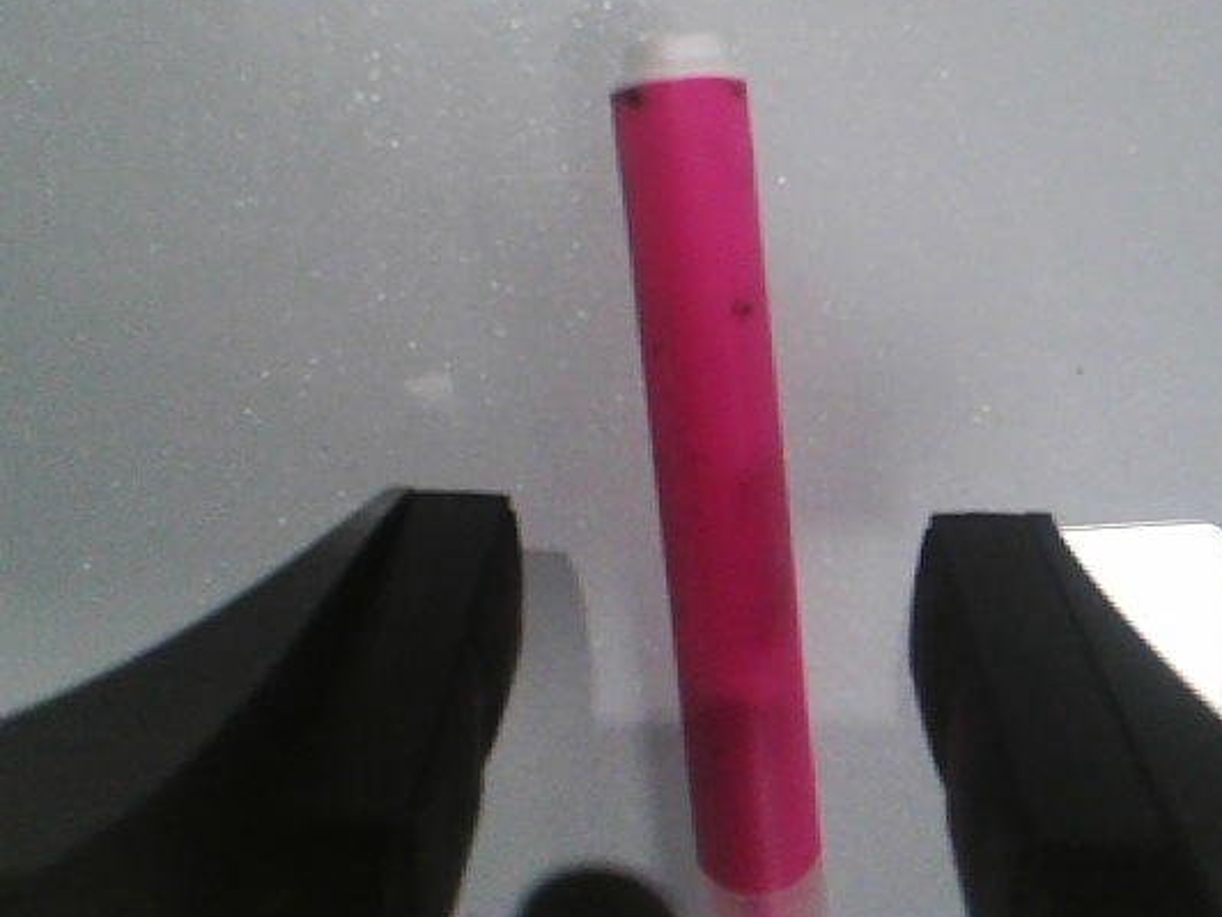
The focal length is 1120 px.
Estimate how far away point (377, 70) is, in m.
0.135
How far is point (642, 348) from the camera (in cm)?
13.1
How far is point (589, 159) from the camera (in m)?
0.137
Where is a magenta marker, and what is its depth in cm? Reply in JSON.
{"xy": [681, 116], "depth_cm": 12.3}
